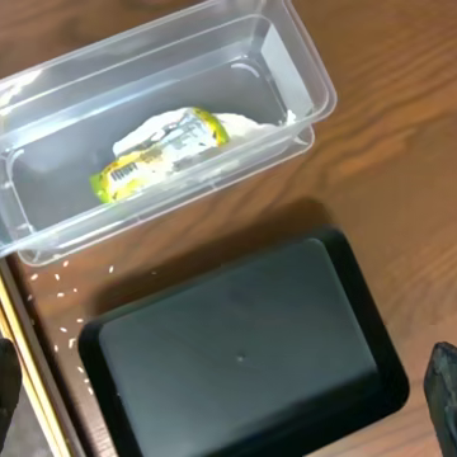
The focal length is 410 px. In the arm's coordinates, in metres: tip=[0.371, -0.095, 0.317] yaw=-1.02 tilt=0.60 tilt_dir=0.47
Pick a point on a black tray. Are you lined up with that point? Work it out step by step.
Black tray: pixel (244, 366)
Going straight down, the gripper lands at: (200, 315)
Offset right in the picture: about 0.044 m
Offset up in the picture: about -0.049 m
Picture right, in the arm's axes = (cos(yaw), sin(yaw)) = (cos(-1.02), sin(-1.02)) = (0.523, -0.852)
Picture up, in the arm's axes = (-sin(yaw), cos(yaw)) = (0.852, 0.523)
Move = offset right * picture right + offset up * picture up = 0.044 * (0.523, -0.852) + (-0.049) * (0.852, 0.523) = (-0.019, -0.063) m
Target = tip + move = (0.371, -0.095) + (-0.019, -0.063) = (0.352, -0.158) m
Length of the move = sqrt((-0.019)^2 + (-0.063)^2) = 0.066 m
Lined up (within 0.02 m)? 0.066 >= 0.02, so no
